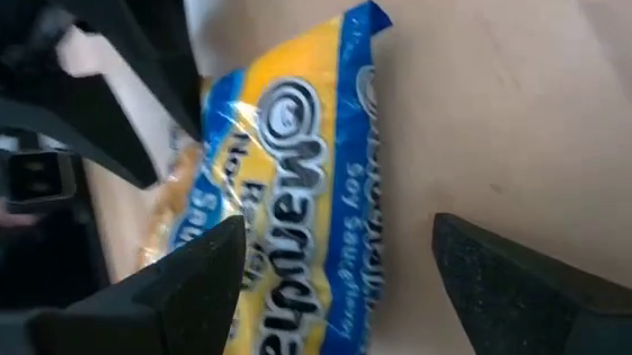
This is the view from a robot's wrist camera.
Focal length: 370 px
[INFO] depth at the surface at 504,263: 3.1 inches
[INFO] distance from camera to the surface at 506,30: 3.6 inches
[INFO] viewer distance to the surface at 291,105: 4.4 inches
[INFO] the surface at 263,117 camera depth: 4.6 inches
[INFO] the surface at 355,25 distance from viewpoint: 4.0 inches
